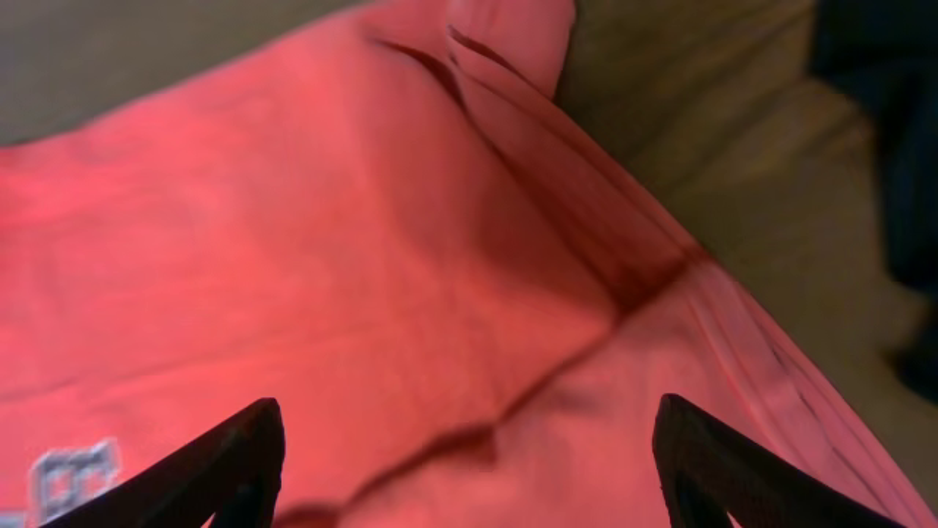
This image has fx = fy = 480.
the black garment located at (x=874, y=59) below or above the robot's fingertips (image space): Above
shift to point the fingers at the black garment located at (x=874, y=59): Right: 146 mm / up: 67 mm
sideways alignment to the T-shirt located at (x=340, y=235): Left: 56 mm
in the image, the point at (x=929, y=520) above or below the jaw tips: Below
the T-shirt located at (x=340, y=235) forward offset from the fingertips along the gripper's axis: 126 mm
